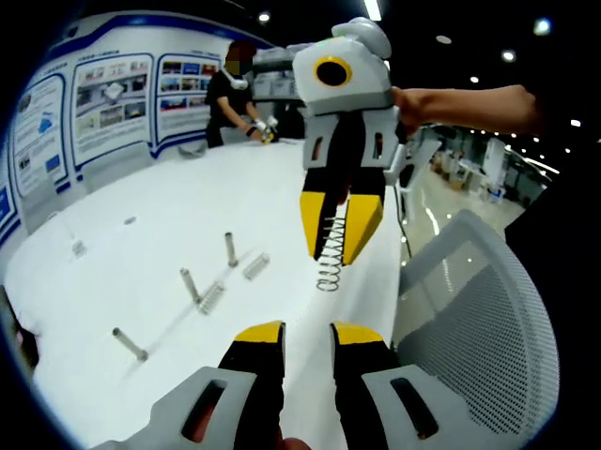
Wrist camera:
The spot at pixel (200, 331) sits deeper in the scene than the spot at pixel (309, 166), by 42 mm.
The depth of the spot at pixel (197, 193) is 523 mm.
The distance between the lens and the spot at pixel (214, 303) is 232 mm.
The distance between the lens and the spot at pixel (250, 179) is 648 mm.
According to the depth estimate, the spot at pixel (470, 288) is 181 mm from the camera.
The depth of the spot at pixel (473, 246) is 201 mm.
